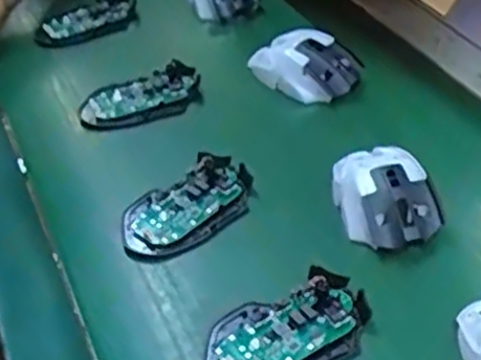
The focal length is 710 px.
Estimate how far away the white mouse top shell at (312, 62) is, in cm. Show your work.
Edge pixels: (247, 66), (363, 66)
Physical size ≈ 11.0 cm
Apparent size = 363 - 247 = 116 px
Distance from the camera = focal length · physical size / apparent size = 710 · 11.0 / 116 = 67.3 cm
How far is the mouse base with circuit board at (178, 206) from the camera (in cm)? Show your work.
Edge pixels: (127, 253), (245, 166)
Physical size ≈ 11.7 cm
Apparent size = √((245 - 127)² + (253 - 166)²) = 147 px
Distance from the camera = focal length · physical size / apparent size = 710 · 11.7 / 147 = 56.5 cm
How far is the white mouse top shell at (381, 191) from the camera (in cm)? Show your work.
Edge pixels: (332, 198), (437, 198)
Physical size ≈ 8.0 cm
Apparent size = 437 - 332 = 105 px
Distance from the camera = focal length · physical size / apparent size = 710 · 8.0 / 105 = 54.1 cm
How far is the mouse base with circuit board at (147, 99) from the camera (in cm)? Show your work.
Edge pixels: (79, 122), (200, 75)
Physical size ≈ 12.3 cm
Apparent size = √((200 - 79)² + (122 - 75)²) = 130 px
Distance from the camera = focal length · physical size / apparent size = 710 · 12.3 / 130 = 67.2 cm
